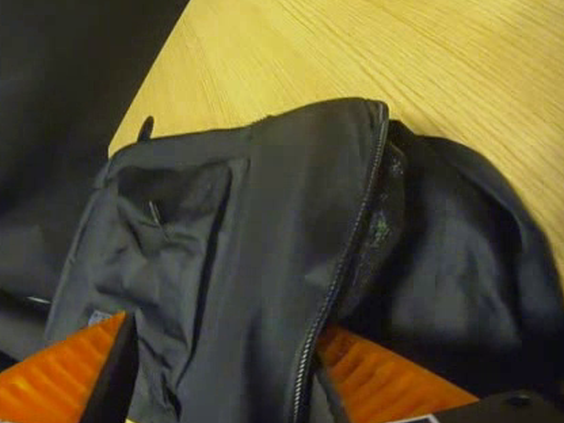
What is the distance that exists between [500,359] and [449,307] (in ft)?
0.115

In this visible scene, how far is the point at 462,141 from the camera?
21.3cm

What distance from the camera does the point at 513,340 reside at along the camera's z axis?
0.148 m

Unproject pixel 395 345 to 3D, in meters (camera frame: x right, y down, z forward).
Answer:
(0.048, 0.063, 0.168)

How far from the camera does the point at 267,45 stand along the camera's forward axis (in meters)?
0.370

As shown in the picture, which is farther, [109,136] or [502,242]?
[109,136]

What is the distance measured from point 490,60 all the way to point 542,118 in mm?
50

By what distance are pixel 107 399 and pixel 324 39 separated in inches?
12.04

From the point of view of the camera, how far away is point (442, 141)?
20.7 cm

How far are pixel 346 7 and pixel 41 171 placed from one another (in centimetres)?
64.7

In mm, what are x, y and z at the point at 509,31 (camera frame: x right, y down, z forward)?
(129, -100, 193)

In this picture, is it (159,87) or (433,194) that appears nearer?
(433,194)

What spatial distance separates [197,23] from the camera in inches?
20.11

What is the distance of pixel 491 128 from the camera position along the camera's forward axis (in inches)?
7.93

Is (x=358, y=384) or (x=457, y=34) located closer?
(x=358, y=384)

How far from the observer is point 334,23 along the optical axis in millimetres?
304

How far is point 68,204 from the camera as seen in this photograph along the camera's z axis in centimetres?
79.7

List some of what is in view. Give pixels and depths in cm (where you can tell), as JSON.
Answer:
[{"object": "wooden table", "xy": [551, 94], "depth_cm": 17.6}, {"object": "black schoolbag", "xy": [265, 243]}]
